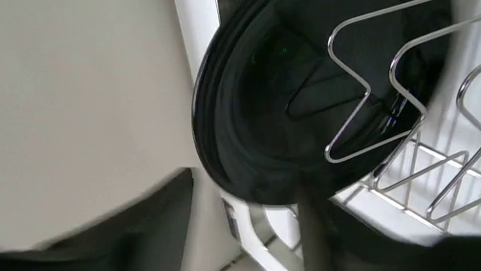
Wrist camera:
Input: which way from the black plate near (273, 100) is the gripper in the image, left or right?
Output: left
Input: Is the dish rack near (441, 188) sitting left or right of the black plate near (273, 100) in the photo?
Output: right
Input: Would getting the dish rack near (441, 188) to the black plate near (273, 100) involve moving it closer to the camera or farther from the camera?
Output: closer
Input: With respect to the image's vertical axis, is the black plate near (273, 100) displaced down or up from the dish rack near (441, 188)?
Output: up
